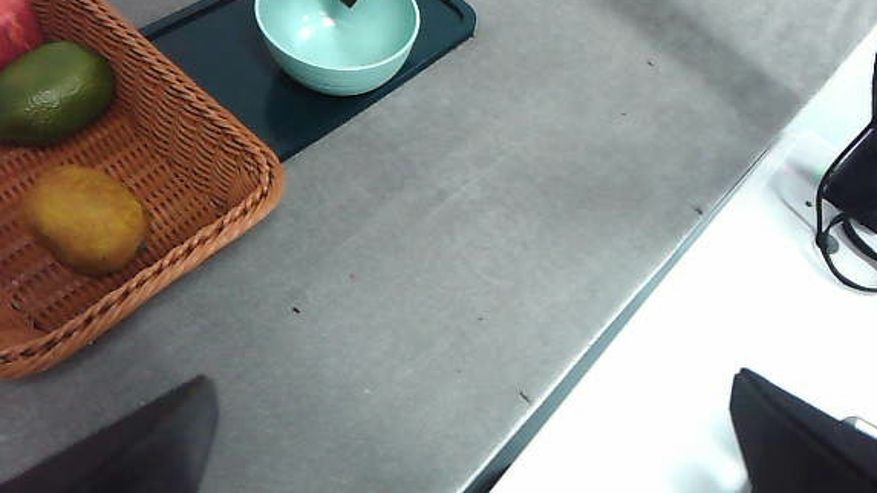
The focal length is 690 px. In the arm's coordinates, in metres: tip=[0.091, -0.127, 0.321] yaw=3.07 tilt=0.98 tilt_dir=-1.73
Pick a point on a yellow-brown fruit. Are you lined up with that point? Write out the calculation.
Yellow-brown fruit: at (84, 218)
Where the gripper would land, going straight down: below the picture
Error right in the picture ≈ -0.197 m
Error up in the picture ≈ 0.187 m
Picture right, in the arm's axes = (cos(yaw), sin(yaw)) = (cos(3.07), sin(3.07)) = (-0.997, 0.072)
Picture up, in the arm's axes = (-sin(yaw), cos(yaw)) = (-0.072, -0.997)
Move = error right × picture right + error up × picture up = -0.197 × (-0.997, 0.072) + 0.187 × (-0.072, -0.997) = (0.183, -0.201) m
New position = tip + move = (0.091, -0.127) + (0.183, -0.201) = (0.274, -0.328) m
Distance to move = √(0.183² + (-0.201)²) = 0.272 m
Lined up (within 0.02 m)? 0.272 ≥ 0.02, so no
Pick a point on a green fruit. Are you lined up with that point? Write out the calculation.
Green fruit: at (49, 94)
Where the gripper would land, going straight down: below the picture
Error right in the picture ≈ -0.242 m
Error up in the picture ≈ 0.274 m
Picture right, in the arm's axes = (cos(yaw), sin(yaw)) = (cos(3.07), sin(3.07)) = (-0.997, 0.072)
Picture up, in the arm's axes = (-sin(yaw), cos(yaw)) = (-0.072, -0.997)
Move = error right × picture right + error up × picture up = -0.242 × (-0.997, 0.072) + 0.274 × (-0.072, -0.997) = (0.222, -0.291) m
New position = tip + move = (0.091, -0.127) + (0.222, -0.291) = (0.313, -0.418) m
Distance to move = √(0.222² + (-0.291)²) = 0.366 m
Lined up (within 0.02 m)? 0.366 ≥ 0.02, so no
